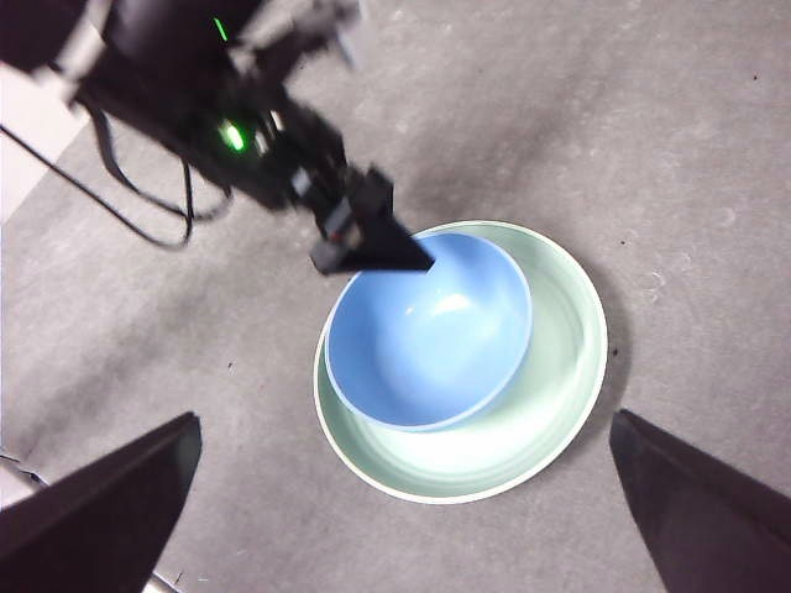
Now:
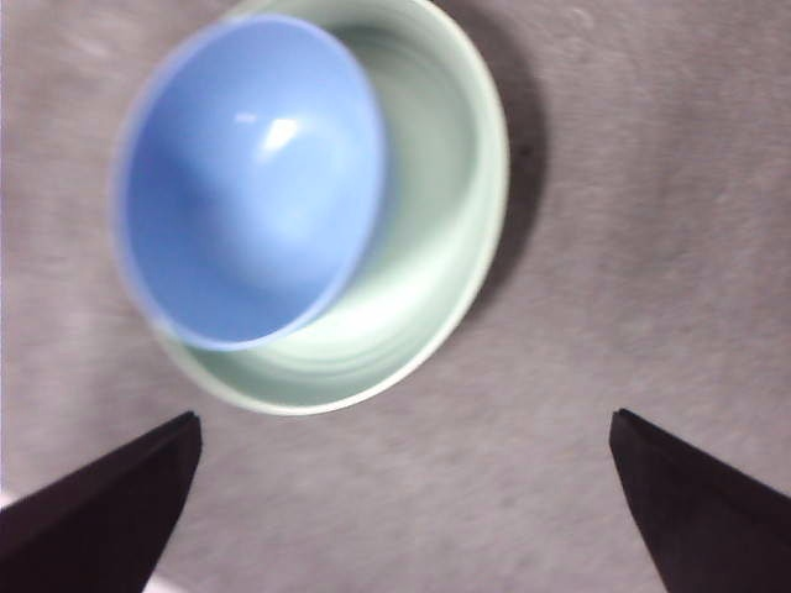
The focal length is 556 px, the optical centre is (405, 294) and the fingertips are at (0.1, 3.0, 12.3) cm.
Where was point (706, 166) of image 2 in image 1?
[742, 383]
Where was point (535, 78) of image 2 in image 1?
[625, 308]
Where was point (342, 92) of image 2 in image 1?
[507, 291]
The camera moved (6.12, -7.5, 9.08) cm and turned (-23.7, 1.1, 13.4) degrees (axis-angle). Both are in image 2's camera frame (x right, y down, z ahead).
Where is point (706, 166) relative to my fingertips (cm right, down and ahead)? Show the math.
In image 1: (742, 383)
Lens distortion: small
Corrected for the turn = (742, 383) rotated by (23.7, -1.1, -13.4) degrees = (728, 67)
Disparity in y = 67 - 166 = -99 px
Pixels from centre = 67 - 294 = -227 px
Depth = (focal length * move down - pixels from centre * move ahead) / disparity = (556 * (-7.5) - (-227) * 9.08) / (-99) = (-4170 - (-2061.16)) / (-99) = -2108.84 / (-99) = 21.3 cm
Right of the camera = (x - centre x) * depth / focal length = (706 - 405) * 21.3 / 556 = 11.5 cm
Down from the camera = (y - centre y) * depth / focal length = (166 - 294) * 21.3 / 556 = -4.9 cm
From the fingertips = (right, down, depth) - fingertips = (11.5, -4.9, 21.3) - (0.1, 3.0, 12.3) = (11.4, -7.9, 9.0) cm
Between the fingers? no
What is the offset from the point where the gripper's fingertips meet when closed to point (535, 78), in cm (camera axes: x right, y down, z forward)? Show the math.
In image 1: (625, 308)
Lens distortion: small
Corrected for the turn = (625, 308) rotated by (23.7, -1.1, -13.4) degrees = (602, 12)
Disparity in x = 602 - 535 = 67 px
Pixels from centre = 602 - 405 = 197 px
Depth = (focal length * move right - pixels from centre * move ahead) / disparity = (556 * 6.12 - 197 * 9.08) / 67 = (3402.72 - 1788.76) / 67 = 1613.96 / 67 = 24.1 cm
Right of the camera = (x - centre x) * depth / focal length = (535 - 405) * 24.1 / 556 = 5.6 cm
Down from the camera = (y - centre y) * depth / focal length = (78 - 294) * 24.1 / 556 = -9.4 cm
From the fingertips = (right, down, depth) - fingertips = (5.6, -9.4, 24.1) - (0.1, 3.0, 12.3) = (5.5, -12.4, 11.8) cm
Between the fingers? no
